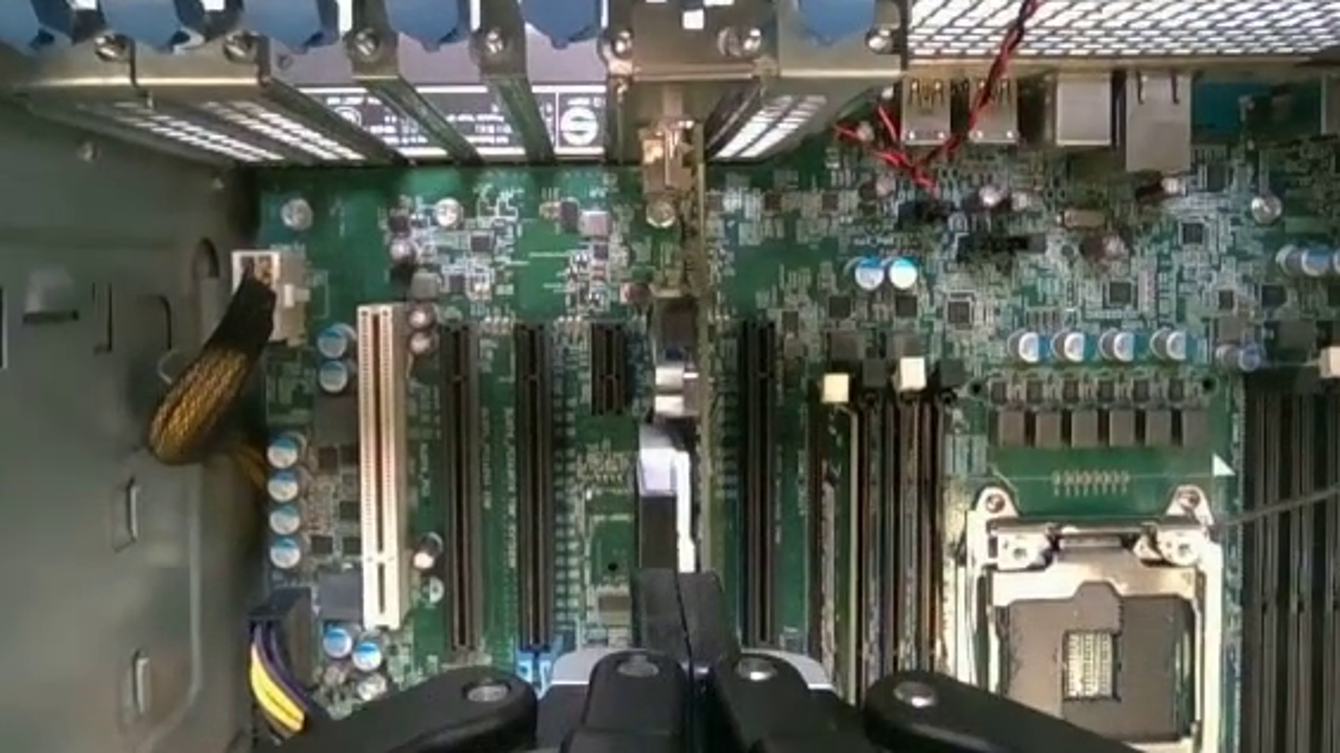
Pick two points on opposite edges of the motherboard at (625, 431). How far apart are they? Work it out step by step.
Physical size: about 28.3 cm
Endpoints: (269, 431), (1284, 431)
Size in the image = 1284 - 269 = 1015 px
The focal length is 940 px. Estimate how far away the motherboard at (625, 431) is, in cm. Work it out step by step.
Depth = focal length * physical size / size in the image = 940 * 28.3 / 1015 = 26.2 cm
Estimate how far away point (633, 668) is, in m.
0.117
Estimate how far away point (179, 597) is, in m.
0.224
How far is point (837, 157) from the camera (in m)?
0.257
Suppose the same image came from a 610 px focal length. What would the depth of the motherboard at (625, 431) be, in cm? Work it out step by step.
Depth = focal length * physical size / size in the image = 610 * 28.3 / 1015 = 17.0 cm
